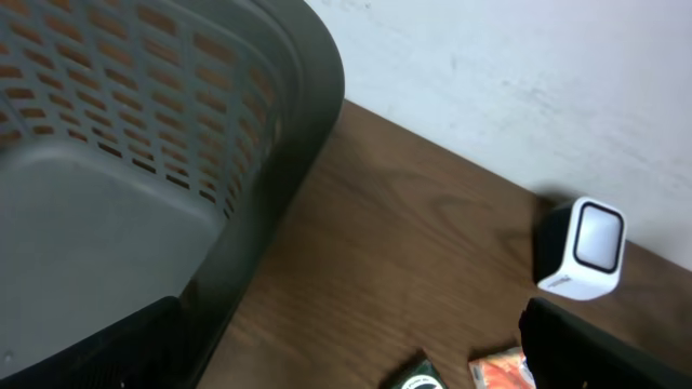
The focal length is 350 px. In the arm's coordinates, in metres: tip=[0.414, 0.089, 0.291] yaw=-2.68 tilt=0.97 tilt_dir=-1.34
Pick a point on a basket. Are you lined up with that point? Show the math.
Basket: pixel (171, 98)
Going straight down, the gripper lands at: (251, 359)
Error right in the picture ≈ -0.091 m
Error up in the picture ≈ 0.159 m
Picture right, in the arm's axes = (cos(yaw), sin(yaw)) = (cos(-2.68), sin(-2.68)) = (-0.895, -0.445)
Picture up, in the arm's axes = (-sin(yaw), cos(yaw)) = (0.445, -0.895)
Move = error right · picture right + error up · picture up = -0.091 · (-0.895, -0.445) + 0.159 · (0.445, -0.895) = (0.152, -0.102) m
New position = tip + move = (0.414, 0.089) + (0.152, -0.102) = (0.566, -0.013) m
Distance to move = √(0.152² + (-0.102)²) = 0.183 m
Lined up (within 0.02 m)? 0.183 ≥ 0.02, so no
